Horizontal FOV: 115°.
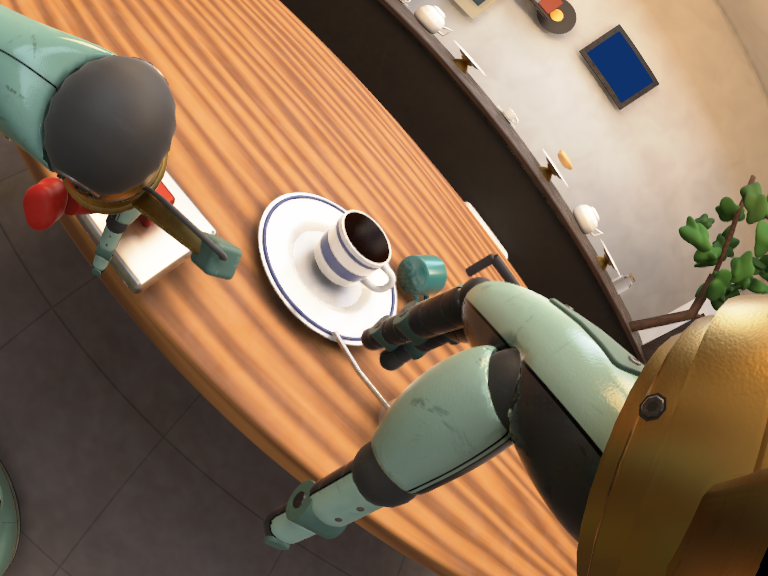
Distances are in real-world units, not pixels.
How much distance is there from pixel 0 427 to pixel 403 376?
1006 millimetres

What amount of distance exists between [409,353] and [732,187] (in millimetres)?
4487

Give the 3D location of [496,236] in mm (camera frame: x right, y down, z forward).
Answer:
(613, -281, 2016)

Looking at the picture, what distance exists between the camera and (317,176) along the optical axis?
698 mm

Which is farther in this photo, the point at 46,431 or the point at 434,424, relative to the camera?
the point at 46,431

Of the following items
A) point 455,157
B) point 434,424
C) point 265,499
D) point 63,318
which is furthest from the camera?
point 455,157

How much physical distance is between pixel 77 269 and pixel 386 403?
1.046 meters

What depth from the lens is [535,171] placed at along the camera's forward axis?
178.7cm

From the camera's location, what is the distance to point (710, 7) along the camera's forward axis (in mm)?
1917

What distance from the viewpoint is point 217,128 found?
0.556 meters

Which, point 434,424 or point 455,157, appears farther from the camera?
point 455,157

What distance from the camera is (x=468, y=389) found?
74 mm

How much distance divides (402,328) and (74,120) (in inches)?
5.69

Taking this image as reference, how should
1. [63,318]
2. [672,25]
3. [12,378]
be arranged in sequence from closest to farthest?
[12,378], [63,318], [672,25]

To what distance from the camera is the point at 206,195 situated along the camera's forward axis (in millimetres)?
482

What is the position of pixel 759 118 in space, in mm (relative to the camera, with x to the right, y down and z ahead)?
(3732, -1684, 2215)

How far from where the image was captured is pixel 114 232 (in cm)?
22.8

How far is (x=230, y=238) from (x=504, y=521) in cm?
67.8

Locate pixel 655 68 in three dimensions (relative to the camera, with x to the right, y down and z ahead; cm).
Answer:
(249.9, -202.0, 249.3)

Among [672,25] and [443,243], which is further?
[672,25]

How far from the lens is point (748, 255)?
1.462 metres

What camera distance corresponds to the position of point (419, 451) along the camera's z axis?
0.077 m

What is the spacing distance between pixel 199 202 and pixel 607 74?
3575mm
